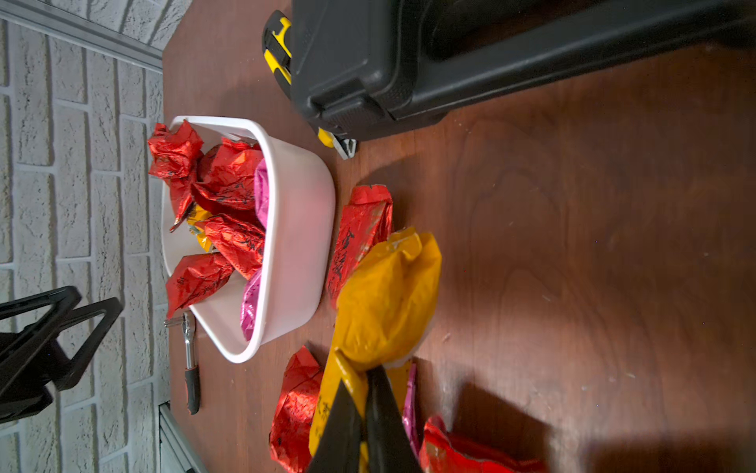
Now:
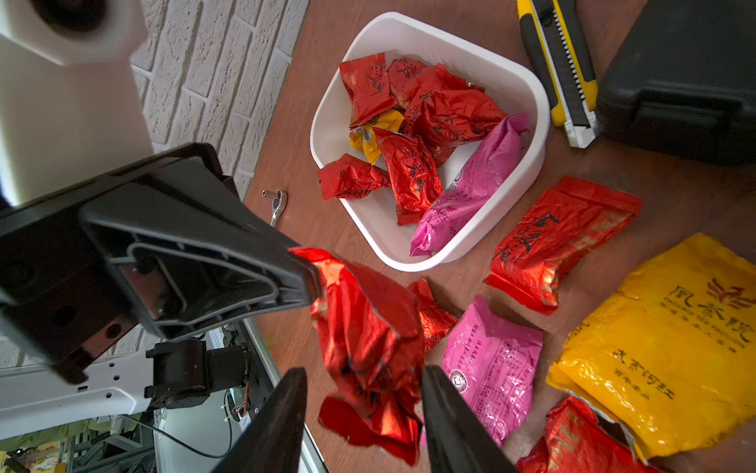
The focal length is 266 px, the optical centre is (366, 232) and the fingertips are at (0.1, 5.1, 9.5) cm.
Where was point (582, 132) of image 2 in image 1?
[345, 143]
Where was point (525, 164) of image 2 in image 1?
[272, 199]
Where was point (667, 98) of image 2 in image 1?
[325, 97]
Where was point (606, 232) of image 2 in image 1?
[374, 232]
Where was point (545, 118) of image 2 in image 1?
[267, 149]
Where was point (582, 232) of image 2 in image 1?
[361, 241]
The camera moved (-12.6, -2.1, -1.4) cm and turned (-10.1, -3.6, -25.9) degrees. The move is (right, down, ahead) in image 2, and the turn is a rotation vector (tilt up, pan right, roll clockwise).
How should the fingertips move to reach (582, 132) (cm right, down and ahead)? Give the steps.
Match in image 1: (345, 143)
Lens distortion: small
Corrected for the turn = (345, 143) rotated by (10.1, 3.6, 25.9) degrees = (416, 92)
Parallax in x = 416 − 582 = -166 px
Pixels from centre = 416 − 366 = 50 px
Depth = (focal length × move right − pixels from centre × move ahead) / parallax = (266 × (-12.6) − 50 × (-1.4)) / (-166) = (-3351.6 − (-70)) / (-166) = -3281.6 / (-166) = 19.8 cm
Right of the camera ≈ 16.3 cm
Down from the camera ≈ -7.0 cm
Offset = (right, down, depth) − fingertips = (16.3, -7.0, 19.8) − (0.1, 5.1, 9.5) = (16.2, -12.1, 10.3) cm
Between the fingers? no
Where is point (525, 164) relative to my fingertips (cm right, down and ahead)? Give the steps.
Match in image 1: (272, 199)
Lens distortion: small
Corrected for the turn = (272, 199) rotated by (10.1, 3.6, 25.9) degrees = (321, 116)
Parallax in x = 321 − 525 = -204 px
Pixels from centre = 321 − 366 = -45 px
Depth = (focal length × move right − pixels from centre × move ahead) / parallax = (266 × (-12.6) − (-45) × (-1.4)) / (-204) = (-3351.6 − 63) / (-204) = -3414.6 / (-204) = 16.7 cm
Right of the camera ≈ 10.1 cm
Down from the camera ≈ -4.0 cm
Offset = (right, down, depth) − fingertips = (10.1, -4.0, 16.7) − (0.1, 5.1, 9.5) = (10.0, -9.1, 7.2) cm
Between the fingers? no
